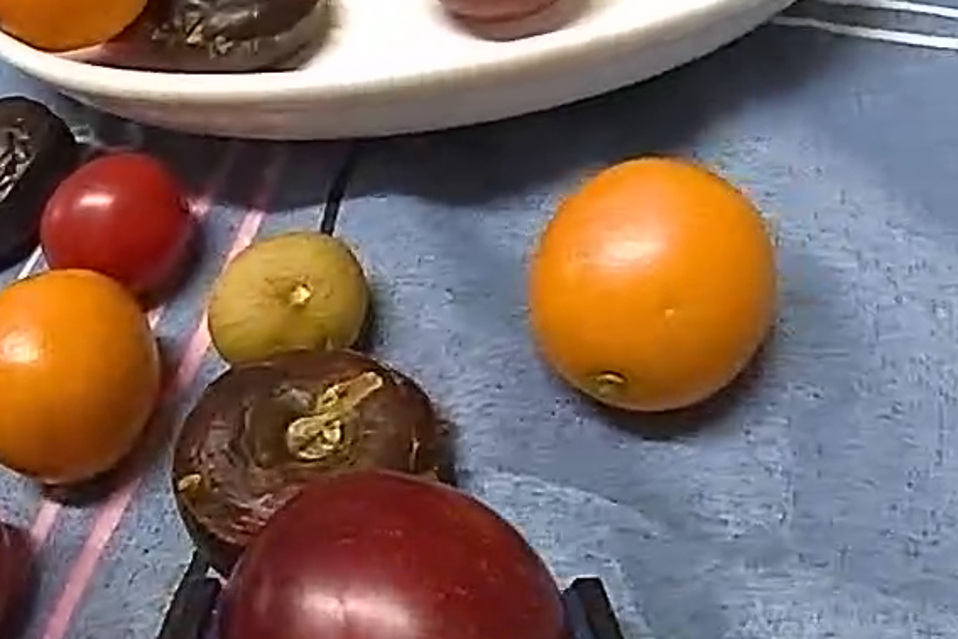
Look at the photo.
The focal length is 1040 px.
Turning the picture a quarter turn counterclockwise, is the orange fruit at <651, 281> then above or below the dark brown fruit at <276, 425>?
Answer:
above
Would pushing the dark brown fruit at <276, 425> to the left, as seen from the camera, move it toward the orange fruit at <651, 281>?
Answer:
no
